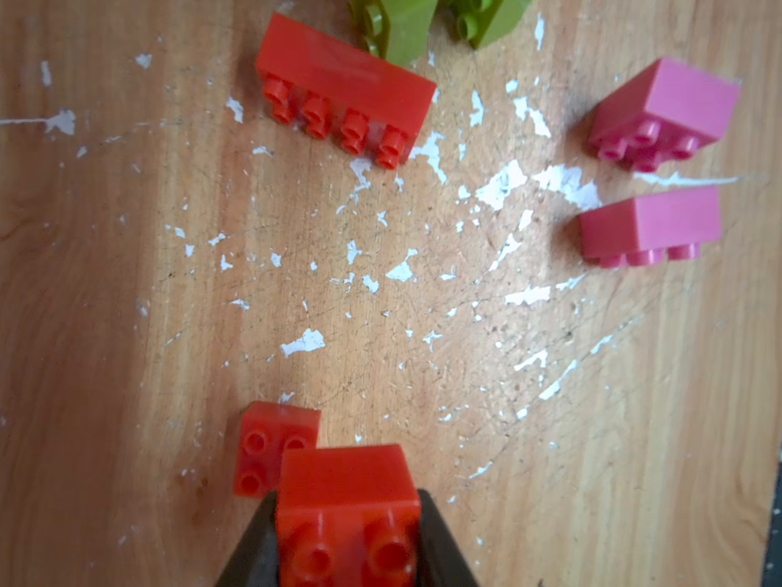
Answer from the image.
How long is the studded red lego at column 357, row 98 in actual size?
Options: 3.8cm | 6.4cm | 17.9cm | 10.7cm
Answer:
6.4cm
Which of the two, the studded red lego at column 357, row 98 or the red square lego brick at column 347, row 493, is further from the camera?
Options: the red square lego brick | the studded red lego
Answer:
the studded red lego
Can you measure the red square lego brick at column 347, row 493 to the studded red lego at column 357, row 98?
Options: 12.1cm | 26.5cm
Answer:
12.1cm
